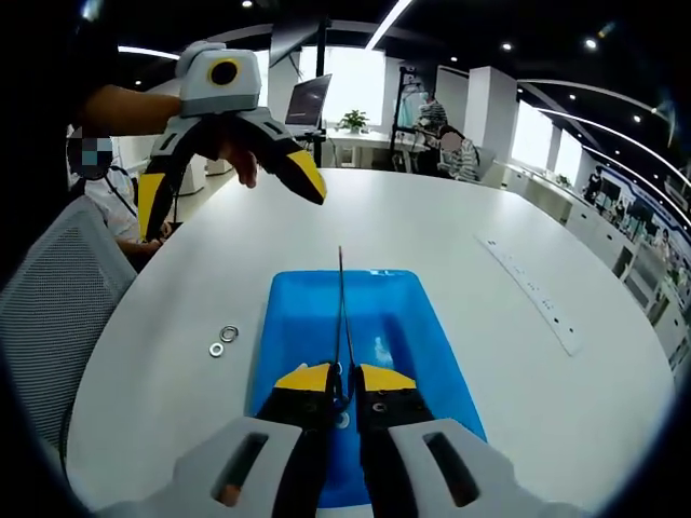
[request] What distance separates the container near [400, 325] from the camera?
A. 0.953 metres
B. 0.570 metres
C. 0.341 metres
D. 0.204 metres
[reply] D. 0.204 metres
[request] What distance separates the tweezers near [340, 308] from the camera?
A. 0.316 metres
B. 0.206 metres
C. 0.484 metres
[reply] B. 0.206 metres
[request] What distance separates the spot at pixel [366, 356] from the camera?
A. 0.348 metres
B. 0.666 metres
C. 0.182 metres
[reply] C. 0.182 metres
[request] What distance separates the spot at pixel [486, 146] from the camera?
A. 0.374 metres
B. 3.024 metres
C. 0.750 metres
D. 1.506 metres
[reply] B. 3.024 metres
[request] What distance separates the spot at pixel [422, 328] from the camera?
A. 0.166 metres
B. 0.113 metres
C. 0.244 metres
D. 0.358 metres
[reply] A. 0.166 metres
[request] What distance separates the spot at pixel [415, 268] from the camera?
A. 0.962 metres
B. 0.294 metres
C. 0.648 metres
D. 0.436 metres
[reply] B. 0.294 metres
